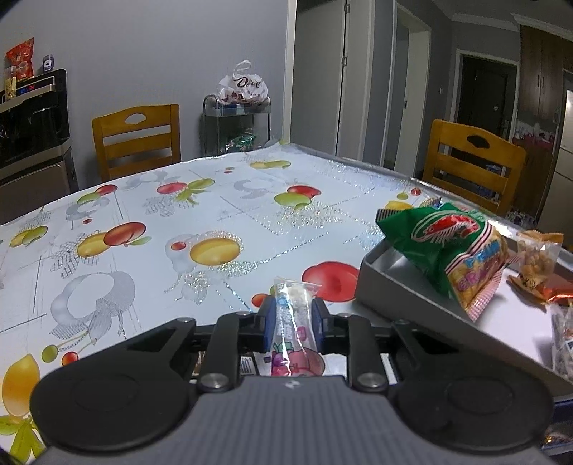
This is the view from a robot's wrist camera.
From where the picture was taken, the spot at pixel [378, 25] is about 1.70 metres away.
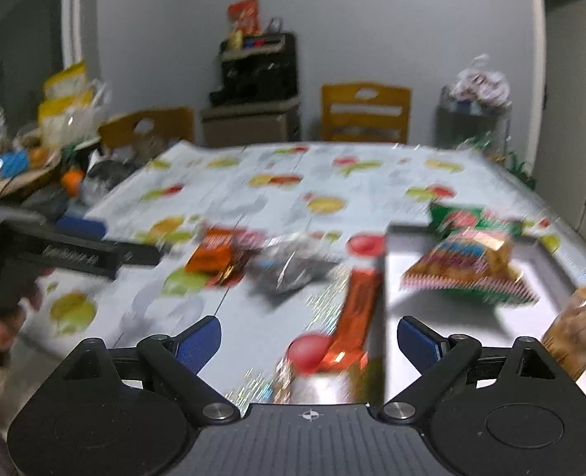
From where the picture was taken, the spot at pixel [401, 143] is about 1.32 metres away.
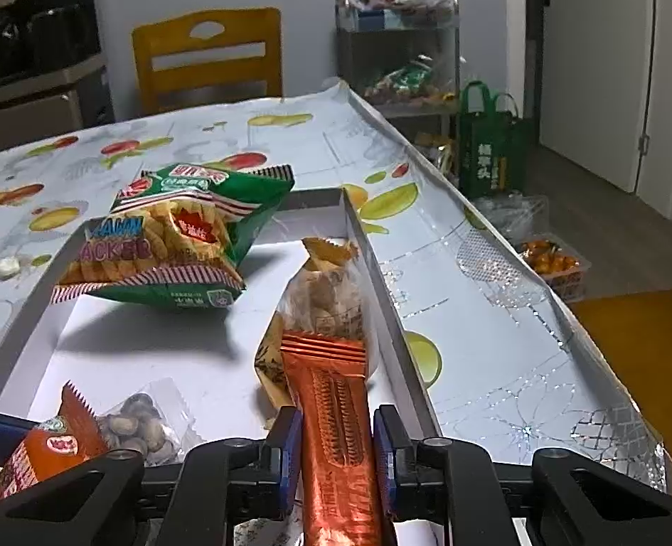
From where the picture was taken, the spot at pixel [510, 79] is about 1.68 metres away.
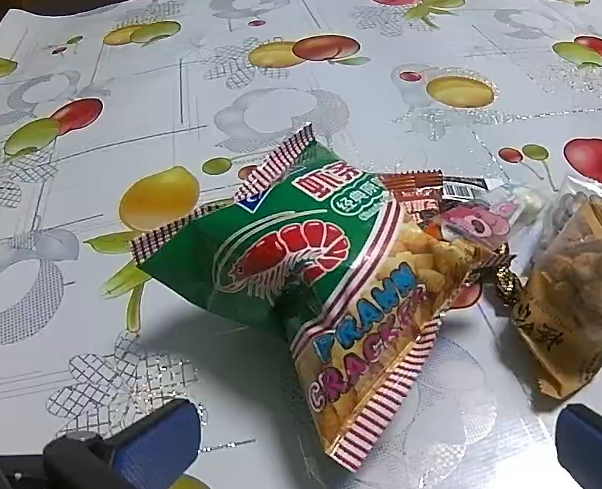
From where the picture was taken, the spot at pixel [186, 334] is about 0.26 metres away.
